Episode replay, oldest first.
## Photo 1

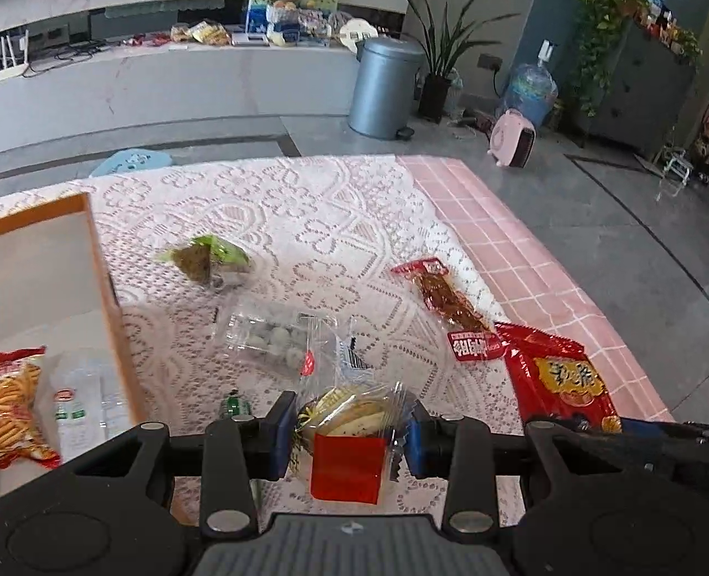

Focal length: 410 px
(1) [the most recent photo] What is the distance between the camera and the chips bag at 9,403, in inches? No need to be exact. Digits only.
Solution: 7
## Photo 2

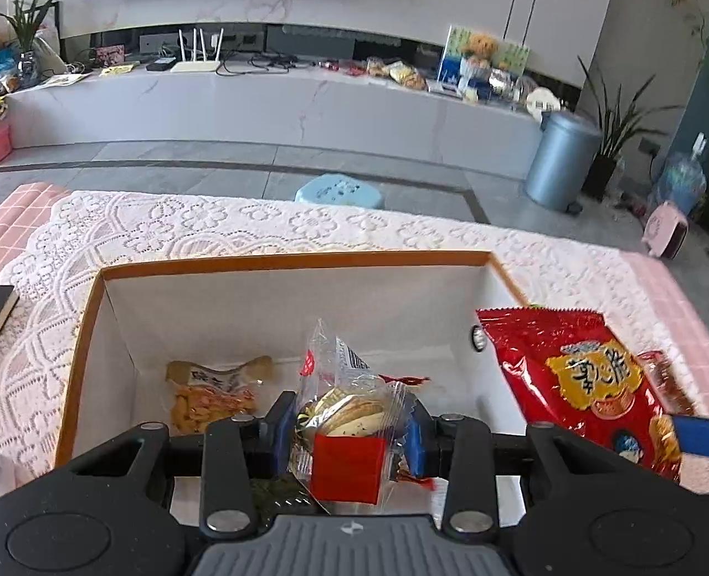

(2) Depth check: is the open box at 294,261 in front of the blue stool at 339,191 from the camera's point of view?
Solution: yep
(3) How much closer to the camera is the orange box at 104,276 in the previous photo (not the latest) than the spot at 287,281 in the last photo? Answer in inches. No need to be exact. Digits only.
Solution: 4
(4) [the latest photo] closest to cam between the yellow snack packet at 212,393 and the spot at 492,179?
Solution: yellow snack packet at 212,393
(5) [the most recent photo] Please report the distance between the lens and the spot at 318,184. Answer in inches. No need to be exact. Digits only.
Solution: 44
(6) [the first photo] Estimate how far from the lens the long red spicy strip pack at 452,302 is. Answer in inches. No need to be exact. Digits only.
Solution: 15
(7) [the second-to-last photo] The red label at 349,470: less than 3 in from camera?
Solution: nope
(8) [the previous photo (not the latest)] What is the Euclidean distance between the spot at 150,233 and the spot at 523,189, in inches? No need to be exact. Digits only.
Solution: 61
